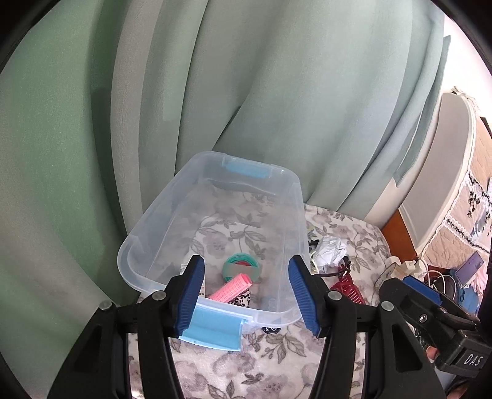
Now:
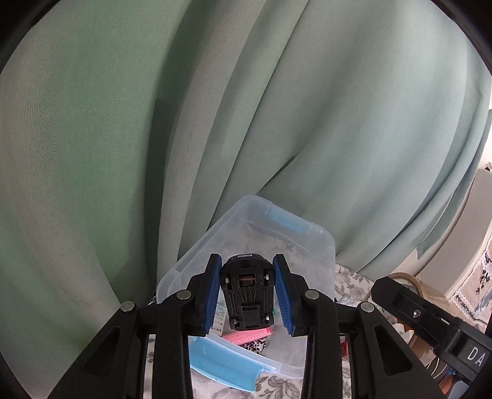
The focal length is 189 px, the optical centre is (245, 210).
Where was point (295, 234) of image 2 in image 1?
[257, 180]
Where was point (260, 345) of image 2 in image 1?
[245, 300]
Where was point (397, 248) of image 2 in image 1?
[372, 179]
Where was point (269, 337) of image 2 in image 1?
[253, 290]
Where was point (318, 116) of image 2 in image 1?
[255, 62]
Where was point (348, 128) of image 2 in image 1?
[288, 65]
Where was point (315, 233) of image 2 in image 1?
[277, 174]
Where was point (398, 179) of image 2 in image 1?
[355, 108]
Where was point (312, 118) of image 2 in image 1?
[250, 64]
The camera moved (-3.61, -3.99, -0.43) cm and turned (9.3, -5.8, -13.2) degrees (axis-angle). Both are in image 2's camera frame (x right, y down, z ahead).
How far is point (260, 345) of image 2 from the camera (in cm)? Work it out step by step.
Match in image 1: (245, 300)
Lens distortion: too large to triangulate
Depth ≈ 24.2 cm
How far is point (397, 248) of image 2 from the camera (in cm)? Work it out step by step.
Match in image 1: (372, 179)
Lens distortion: too large to triangulate
Depth ≈ 40.3 cm
